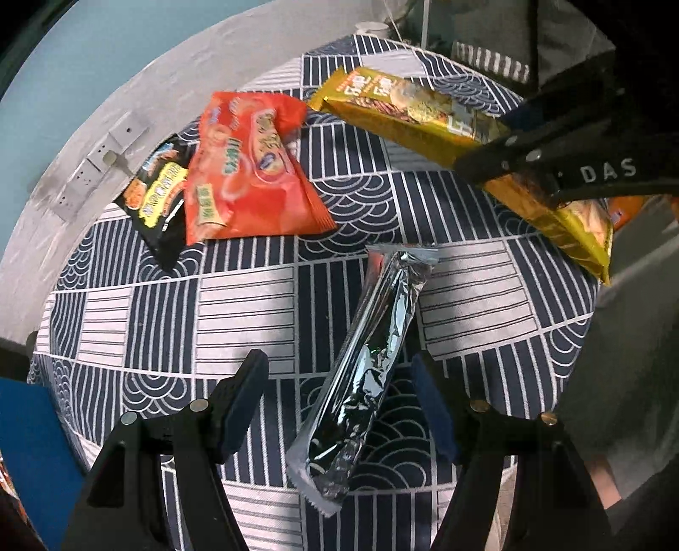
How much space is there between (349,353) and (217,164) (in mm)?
157

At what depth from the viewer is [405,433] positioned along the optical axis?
0.396ft

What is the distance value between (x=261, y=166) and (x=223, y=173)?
0.091ft

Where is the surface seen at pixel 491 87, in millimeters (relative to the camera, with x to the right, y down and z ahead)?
(181, -233, 199)

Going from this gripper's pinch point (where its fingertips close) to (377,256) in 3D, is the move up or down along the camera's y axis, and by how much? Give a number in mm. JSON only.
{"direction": "up", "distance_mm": 51}

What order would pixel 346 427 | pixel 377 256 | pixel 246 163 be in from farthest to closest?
pixel 246 163, pixel 377 256, pixel 346 427

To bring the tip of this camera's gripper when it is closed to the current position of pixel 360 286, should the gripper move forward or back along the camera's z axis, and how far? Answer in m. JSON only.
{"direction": "forward", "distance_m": 0.035}

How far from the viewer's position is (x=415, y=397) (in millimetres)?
129

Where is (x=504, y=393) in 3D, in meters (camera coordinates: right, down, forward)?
(0.091, 0.059, 0.112)

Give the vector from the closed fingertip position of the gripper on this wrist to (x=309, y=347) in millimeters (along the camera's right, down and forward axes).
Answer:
(-17, 3, 23)

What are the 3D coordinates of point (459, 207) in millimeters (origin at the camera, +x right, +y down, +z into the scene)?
(92, -59, 176)

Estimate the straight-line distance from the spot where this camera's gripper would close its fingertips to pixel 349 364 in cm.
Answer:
1.5

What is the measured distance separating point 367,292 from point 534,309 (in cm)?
10.8

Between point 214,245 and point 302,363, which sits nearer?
point 302,363

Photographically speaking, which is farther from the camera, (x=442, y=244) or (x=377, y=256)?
(x=442, y=244)

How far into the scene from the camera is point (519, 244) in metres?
0.154

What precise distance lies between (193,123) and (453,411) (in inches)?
12.84

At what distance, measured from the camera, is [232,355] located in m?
0.156

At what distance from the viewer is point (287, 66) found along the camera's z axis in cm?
23.7

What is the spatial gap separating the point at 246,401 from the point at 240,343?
0.258 feet

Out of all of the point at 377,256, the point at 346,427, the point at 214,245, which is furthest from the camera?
the point at 214,245

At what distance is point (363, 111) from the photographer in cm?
12.7

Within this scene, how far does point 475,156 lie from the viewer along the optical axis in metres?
0.109

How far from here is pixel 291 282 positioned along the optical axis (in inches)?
6.75

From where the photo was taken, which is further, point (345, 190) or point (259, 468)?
point (345, 190)

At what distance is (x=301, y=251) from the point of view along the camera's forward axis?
179 millimetres

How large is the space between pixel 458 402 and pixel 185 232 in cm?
21.0
